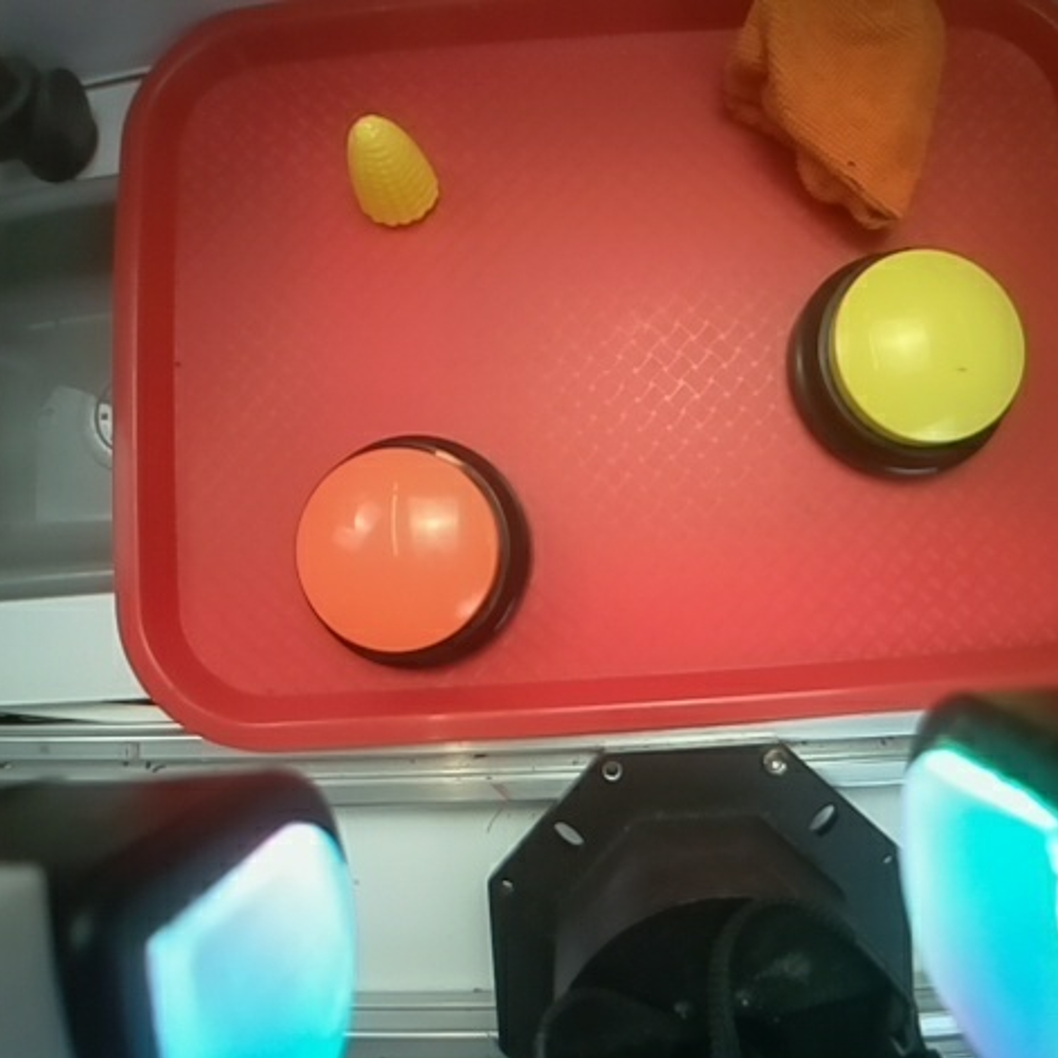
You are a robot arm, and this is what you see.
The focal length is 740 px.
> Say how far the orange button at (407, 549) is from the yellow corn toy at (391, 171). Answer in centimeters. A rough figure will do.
15 cm
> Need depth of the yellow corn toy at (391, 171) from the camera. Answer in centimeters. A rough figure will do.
27 cm
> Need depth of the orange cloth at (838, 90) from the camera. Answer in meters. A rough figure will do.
0.26 m
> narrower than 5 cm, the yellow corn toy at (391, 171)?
yep
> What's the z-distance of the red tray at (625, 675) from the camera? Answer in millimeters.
285 mm
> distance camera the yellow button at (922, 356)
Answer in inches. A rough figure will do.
10 in
